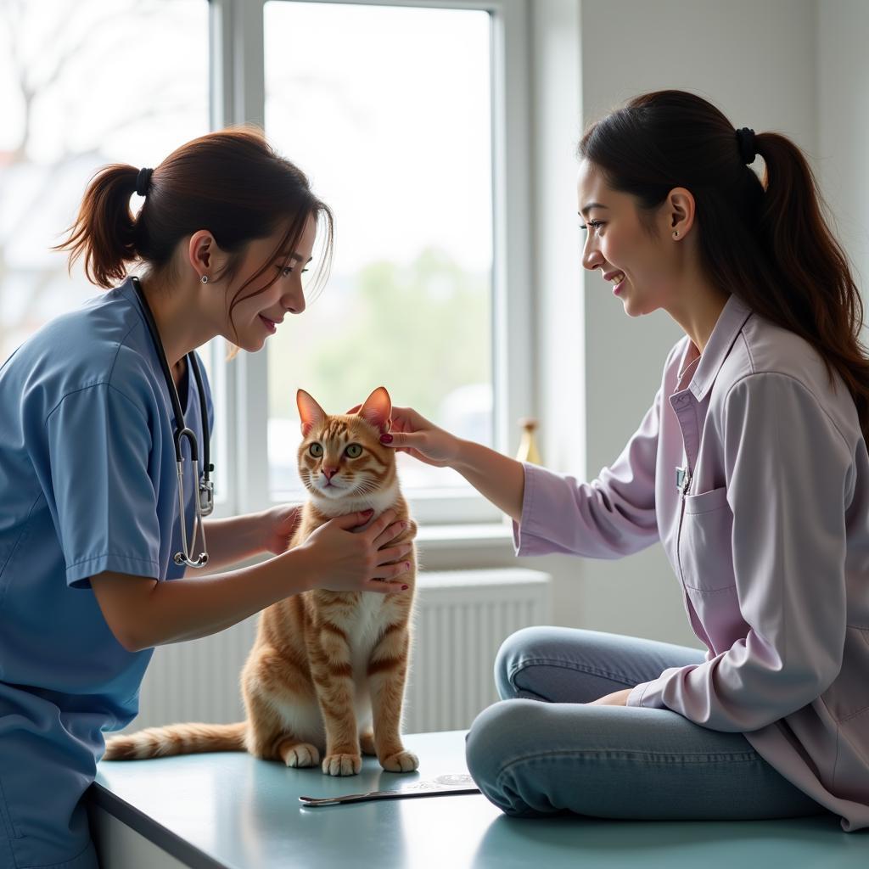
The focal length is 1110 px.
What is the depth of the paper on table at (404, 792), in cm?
168.8
